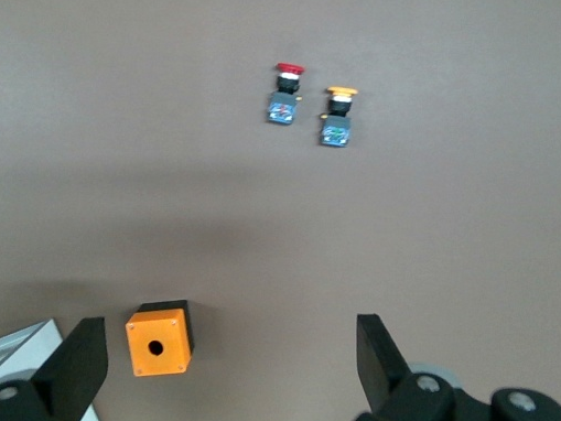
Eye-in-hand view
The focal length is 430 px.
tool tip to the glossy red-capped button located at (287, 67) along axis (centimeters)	40.8
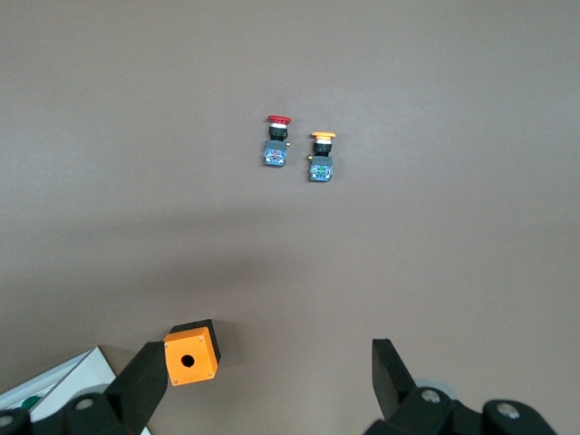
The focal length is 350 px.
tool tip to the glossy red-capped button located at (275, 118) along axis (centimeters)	40.3
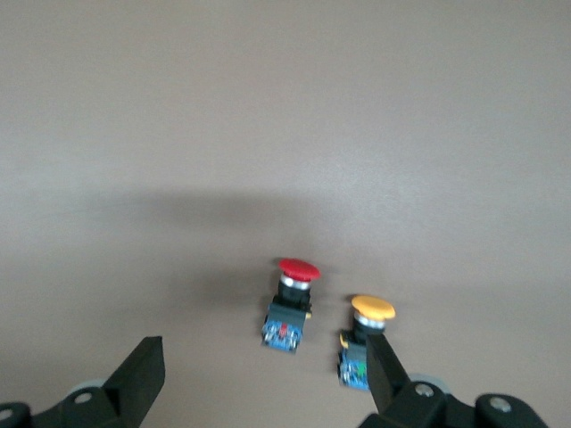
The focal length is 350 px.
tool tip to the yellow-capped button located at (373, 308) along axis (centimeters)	13.2
